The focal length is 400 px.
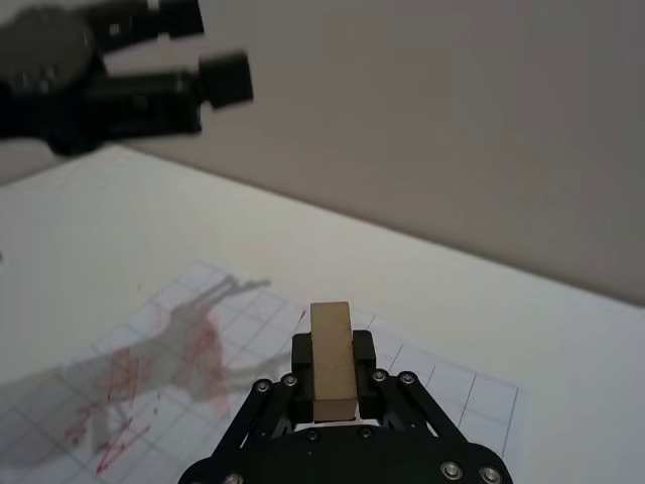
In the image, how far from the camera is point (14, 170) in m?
0.525

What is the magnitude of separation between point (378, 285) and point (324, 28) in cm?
23.6

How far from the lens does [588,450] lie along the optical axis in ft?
0.758

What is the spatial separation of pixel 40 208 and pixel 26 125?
1.274ft

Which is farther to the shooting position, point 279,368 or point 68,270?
point 68,270

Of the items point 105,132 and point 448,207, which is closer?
point 105,132

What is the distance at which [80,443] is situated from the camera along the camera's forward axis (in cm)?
24.6

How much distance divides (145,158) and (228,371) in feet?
1.301

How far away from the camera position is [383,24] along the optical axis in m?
0.326

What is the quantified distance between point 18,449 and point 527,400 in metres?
0.324

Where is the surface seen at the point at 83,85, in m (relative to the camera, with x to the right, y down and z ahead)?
(-0.091, -0.059, 0.148)

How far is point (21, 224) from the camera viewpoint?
1.448ft

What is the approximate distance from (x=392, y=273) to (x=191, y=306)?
6.87 inches

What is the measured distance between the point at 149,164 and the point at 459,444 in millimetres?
546

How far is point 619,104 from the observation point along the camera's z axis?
0.266 m

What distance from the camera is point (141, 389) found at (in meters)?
0.274

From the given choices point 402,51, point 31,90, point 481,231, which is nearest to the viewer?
point 31,90

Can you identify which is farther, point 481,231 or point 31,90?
point 481,231

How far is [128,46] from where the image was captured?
20.9cm

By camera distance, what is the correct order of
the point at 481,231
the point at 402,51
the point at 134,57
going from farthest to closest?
the point at 134,57 → the point at 481,231 → the point at 402,51

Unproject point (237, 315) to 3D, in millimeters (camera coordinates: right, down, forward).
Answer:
(-71, 59, 322)

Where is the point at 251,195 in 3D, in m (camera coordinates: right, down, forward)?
(-0.087, -0.056, 0.471)

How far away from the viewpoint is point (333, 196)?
443mm
